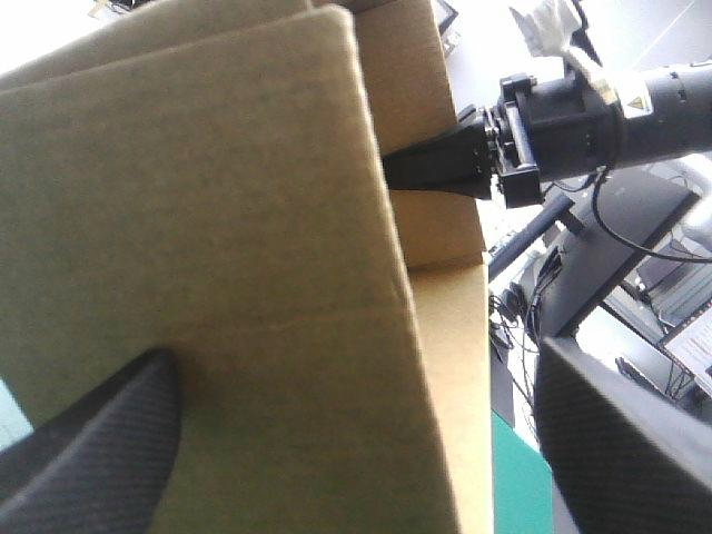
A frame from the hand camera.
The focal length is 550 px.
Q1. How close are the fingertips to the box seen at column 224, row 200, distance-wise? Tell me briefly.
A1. I'd put it at 4.9 cm.

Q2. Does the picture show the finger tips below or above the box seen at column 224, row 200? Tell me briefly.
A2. The finger tips appear below the box seen at column 224, row 200 in the picture.

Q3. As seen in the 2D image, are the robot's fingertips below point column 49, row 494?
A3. No.

